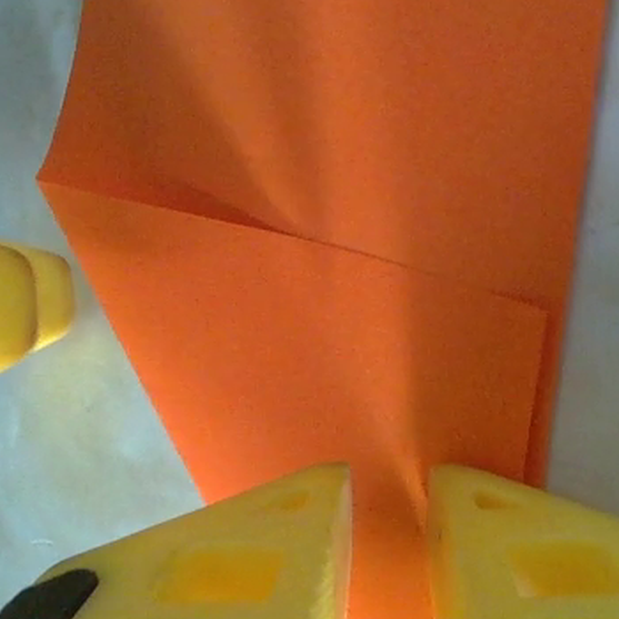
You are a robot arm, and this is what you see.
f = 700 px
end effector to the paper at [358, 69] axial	3 cm
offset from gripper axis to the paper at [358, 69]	1 cm to the left and 5 cm up
